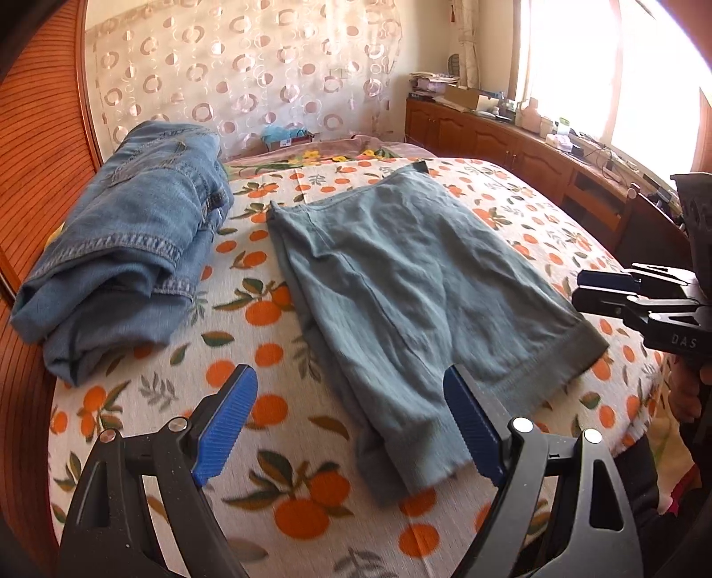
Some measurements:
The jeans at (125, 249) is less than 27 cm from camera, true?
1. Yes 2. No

1

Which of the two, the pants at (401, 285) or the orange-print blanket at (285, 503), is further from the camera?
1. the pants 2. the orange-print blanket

1

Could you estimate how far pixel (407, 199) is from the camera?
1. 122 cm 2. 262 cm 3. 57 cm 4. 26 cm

4

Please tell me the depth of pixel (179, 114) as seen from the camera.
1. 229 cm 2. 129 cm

2

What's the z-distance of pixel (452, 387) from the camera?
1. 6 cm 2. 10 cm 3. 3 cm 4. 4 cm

2

